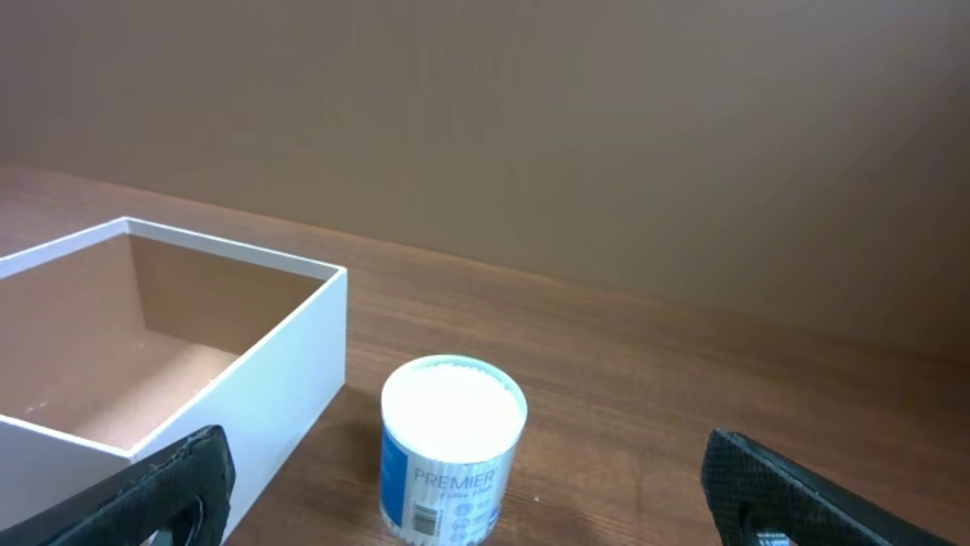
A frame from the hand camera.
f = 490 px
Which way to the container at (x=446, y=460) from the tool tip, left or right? left
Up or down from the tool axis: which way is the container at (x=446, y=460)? down
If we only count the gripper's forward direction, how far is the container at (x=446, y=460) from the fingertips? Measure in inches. 4.2 in
